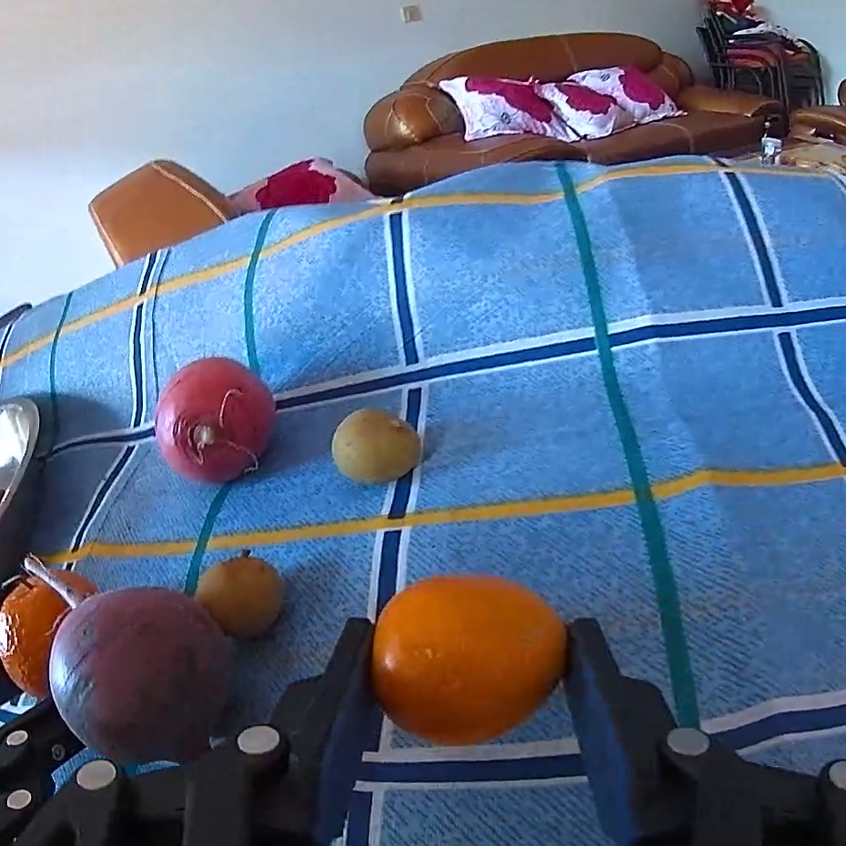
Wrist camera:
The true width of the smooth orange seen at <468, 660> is 3.7 cm.
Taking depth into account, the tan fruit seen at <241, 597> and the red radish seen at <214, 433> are 7.0 cm apart.
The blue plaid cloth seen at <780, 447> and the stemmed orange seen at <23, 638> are 26.0 cm apart.
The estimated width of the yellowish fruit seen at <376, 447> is 3.2 cm.
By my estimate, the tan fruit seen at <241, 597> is 15.0 cm from the camera.
